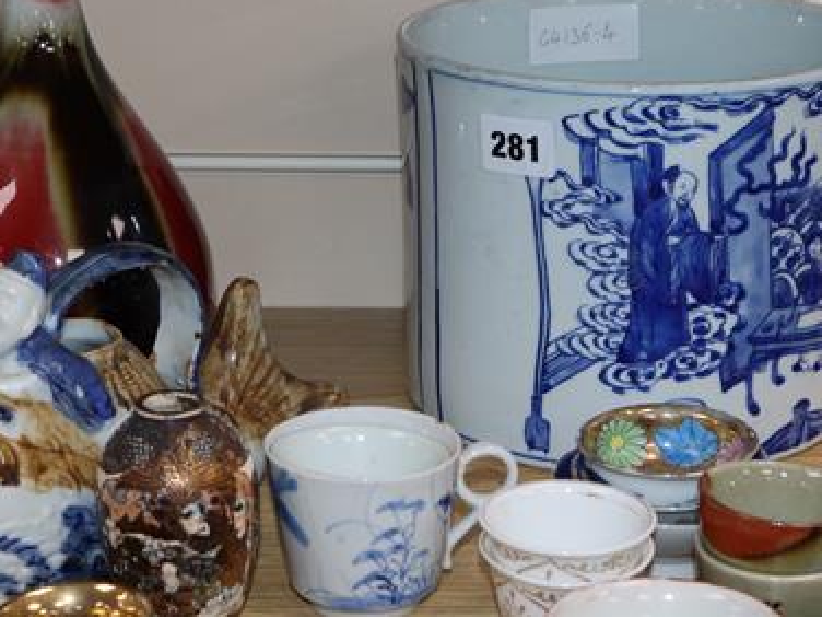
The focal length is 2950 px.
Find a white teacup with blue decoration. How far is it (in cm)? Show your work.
Pixel: (370, 506)
Edges: (313, 604), (423, 416)
Size in the image = sqrt((423 - 313)**2 + (604 - 416)**2) = 218 px
Real size ~ 8.1 cm
Depth = focal length * real size / size in the image = 2950 * 8.1 / 218 = 109.6 cm
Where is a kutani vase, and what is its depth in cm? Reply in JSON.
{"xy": [182, 517], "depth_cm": 105.4}
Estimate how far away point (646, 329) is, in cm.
117.6
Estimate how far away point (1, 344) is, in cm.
107.1
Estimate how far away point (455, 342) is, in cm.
122.3
